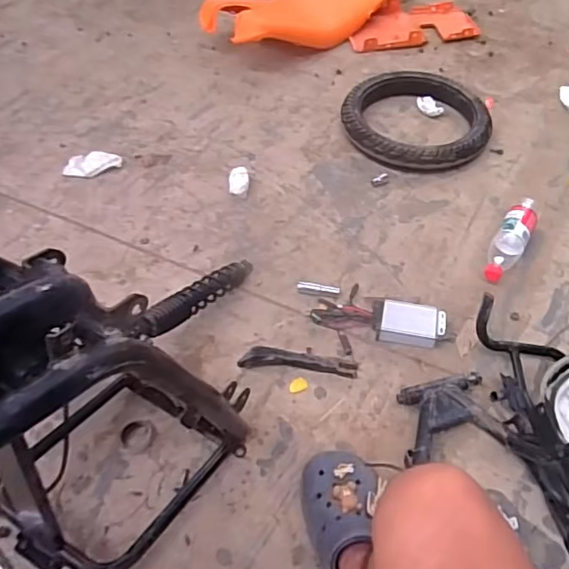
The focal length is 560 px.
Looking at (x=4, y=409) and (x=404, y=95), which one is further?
(x=404, y=95)

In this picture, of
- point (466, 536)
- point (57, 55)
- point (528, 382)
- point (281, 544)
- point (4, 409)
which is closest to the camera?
point (466, 536)

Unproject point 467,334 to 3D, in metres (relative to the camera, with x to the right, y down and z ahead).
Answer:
(0.334, 0.089, 0.983)

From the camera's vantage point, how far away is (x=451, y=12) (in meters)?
1.672

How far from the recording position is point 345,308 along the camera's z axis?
3.305 ft

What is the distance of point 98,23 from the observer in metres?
1.734

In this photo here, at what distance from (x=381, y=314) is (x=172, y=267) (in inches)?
16.43

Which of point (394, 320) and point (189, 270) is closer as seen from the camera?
point (394, 320)

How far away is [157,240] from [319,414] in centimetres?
49.6

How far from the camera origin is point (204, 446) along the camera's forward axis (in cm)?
90.2

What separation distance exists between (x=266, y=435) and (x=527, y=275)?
0.585 meters

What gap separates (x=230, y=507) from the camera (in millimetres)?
847

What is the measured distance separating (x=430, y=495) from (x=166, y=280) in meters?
0.801

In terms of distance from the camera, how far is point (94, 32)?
170.4cm

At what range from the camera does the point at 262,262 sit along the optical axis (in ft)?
3.661

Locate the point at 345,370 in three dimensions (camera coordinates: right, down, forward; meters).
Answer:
(0.107, 0.140, 0.953)

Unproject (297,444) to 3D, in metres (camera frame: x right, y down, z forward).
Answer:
(0.027, 0.240, 0.893)

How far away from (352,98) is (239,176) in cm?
35.4

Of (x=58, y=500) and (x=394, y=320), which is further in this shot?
(x=394, y=320)

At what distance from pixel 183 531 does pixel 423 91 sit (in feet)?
3.670

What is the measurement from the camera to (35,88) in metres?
1.549

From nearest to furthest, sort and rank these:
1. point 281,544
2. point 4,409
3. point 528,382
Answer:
point 4,409, point 281,544, point 528,382

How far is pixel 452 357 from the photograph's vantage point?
0.959 m
